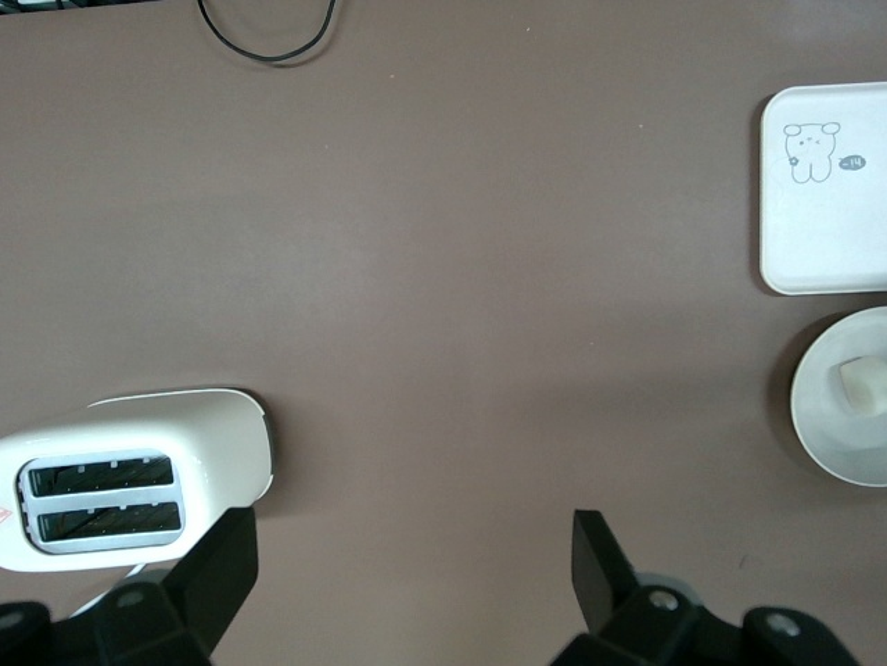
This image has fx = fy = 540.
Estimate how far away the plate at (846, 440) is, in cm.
61.3
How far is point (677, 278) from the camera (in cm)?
60.5
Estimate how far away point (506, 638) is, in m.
0.648
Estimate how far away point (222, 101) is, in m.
0.594
